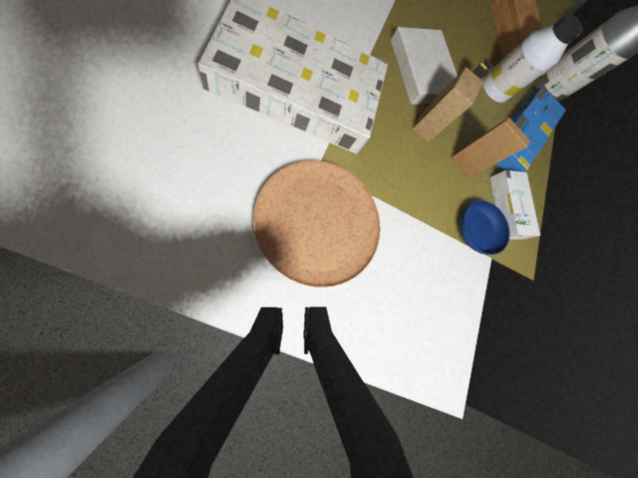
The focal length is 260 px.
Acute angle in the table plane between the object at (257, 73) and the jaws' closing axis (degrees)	16
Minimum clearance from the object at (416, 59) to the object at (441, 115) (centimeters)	1
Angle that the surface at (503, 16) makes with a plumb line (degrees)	0
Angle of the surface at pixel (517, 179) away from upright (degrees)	90
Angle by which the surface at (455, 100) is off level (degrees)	90
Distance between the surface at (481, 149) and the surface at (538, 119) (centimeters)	15
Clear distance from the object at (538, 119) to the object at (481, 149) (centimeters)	5
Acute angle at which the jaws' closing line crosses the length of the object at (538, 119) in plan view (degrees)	48
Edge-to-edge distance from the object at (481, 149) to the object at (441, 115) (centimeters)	4
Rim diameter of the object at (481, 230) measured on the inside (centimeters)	7
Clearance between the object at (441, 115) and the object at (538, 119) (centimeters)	8
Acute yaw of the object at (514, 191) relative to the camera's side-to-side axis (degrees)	87
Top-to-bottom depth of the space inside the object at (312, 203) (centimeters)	1
